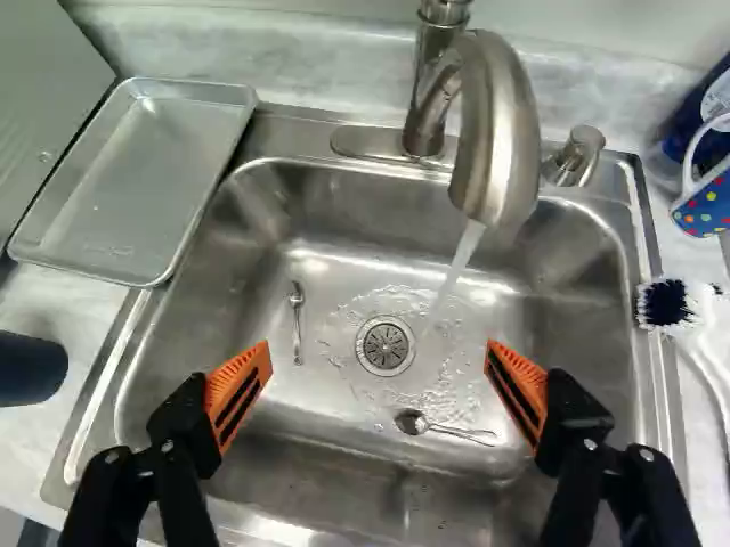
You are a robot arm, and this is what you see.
The distance from the camera to the sink @ (673,399) is 27.5 centimeters.
The faucet @ (499,130) is at a depth of 14.5 centimeters.
The distance between the lens and the metal tray @ (135,184) is 37.6 centimeters.
Between the spot at (338,89) and the spot at (496,64), the one that comes first in depth is the spot at (496,64).
The image puts the spot at (122,370) at a depth of 29.6 centimeters.
Between the spot at (494,73) and the spot at (209,333), the greater distance from the camera belongs to the spot at (209,333).
The Euclidean distance from the metal tray @ (135,184) to the sink @ (673,399) measures 70.8 centimeters.
